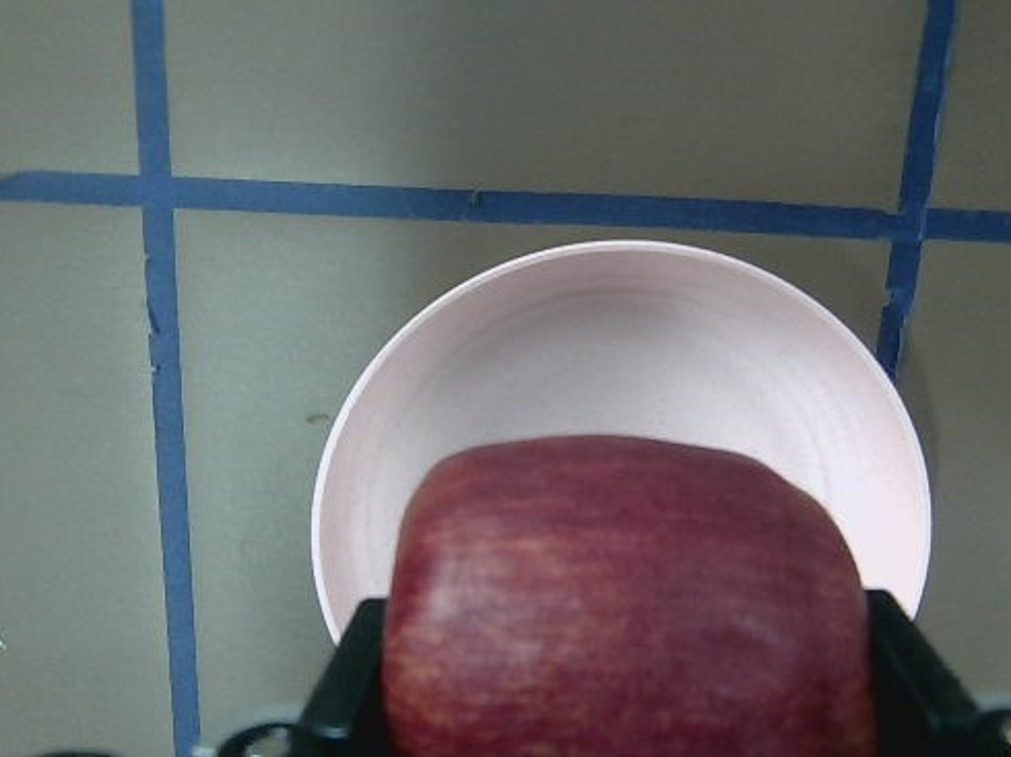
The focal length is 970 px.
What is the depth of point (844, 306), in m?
0.316
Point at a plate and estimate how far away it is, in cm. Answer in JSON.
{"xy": [650, 339], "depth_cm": 31.2}
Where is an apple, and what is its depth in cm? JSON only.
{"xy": [628, 704], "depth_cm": 11.8}
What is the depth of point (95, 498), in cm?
33.5
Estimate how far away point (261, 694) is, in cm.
35.6
